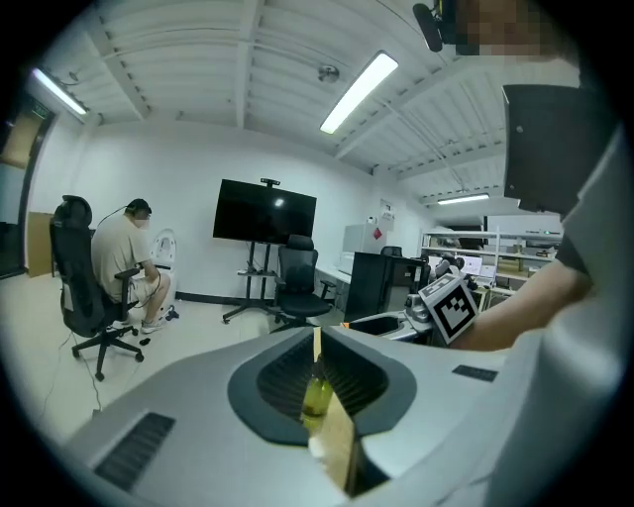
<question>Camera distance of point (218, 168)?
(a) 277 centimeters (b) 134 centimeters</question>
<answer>(a) 277 centimeters</answer>
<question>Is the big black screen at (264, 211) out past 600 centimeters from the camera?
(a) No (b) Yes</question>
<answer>(a) No</answer>
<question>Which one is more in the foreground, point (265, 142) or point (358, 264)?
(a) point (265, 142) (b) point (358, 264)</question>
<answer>(b) point (358, 264)</answer>
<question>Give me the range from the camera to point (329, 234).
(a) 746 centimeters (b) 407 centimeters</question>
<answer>(b) 407 centimeters</answer>
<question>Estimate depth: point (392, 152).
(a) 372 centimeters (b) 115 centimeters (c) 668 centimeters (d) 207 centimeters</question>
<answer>(a) 372 centimeters</answer>
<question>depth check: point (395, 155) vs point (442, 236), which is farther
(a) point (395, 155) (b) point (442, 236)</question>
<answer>(b) point (442, 236)</answer>
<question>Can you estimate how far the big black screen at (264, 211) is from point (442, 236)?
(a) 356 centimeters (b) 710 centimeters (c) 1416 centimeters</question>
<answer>(b) 710 centimeters</answer>
